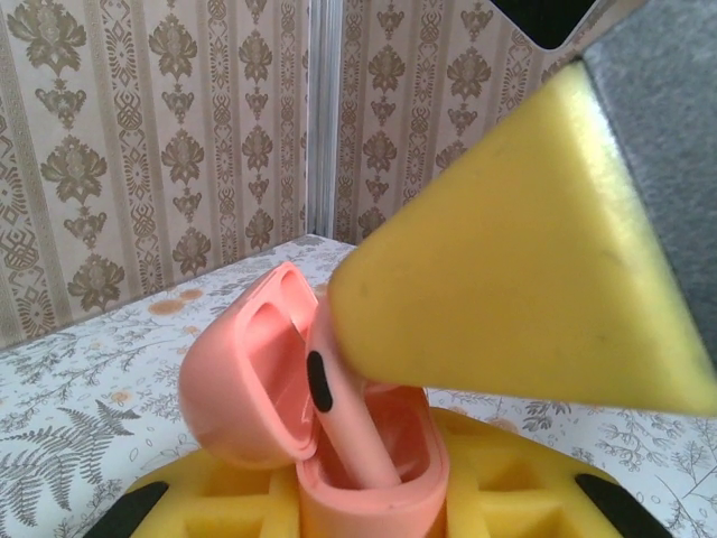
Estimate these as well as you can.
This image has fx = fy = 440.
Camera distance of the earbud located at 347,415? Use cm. approx. 5.7 cm
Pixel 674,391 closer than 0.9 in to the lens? nope
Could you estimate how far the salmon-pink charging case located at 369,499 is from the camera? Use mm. approx. 53 mm
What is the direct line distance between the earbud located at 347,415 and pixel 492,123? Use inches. approx. 26.5 in
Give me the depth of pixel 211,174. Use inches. approx. 25.1 in
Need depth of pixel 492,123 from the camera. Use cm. approx. 65.5 cm
